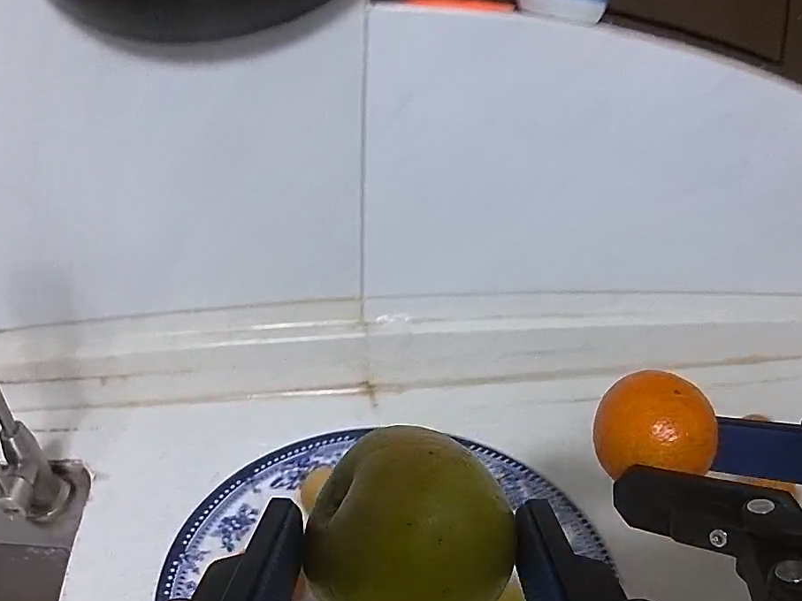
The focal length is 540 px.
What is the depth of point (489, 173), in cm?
31.2
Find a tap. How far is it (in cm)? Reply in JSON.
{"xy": [33, 488], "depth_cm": 25.9}
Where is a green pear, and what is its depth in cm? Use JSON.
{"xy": [411, 536], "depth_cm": 9.9}
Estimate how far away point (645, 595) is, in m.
0.244
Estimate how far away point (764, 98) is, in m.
0.295
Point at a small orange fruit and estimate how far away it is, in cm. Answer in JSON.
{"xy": [652, 420], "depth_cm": 14.3}
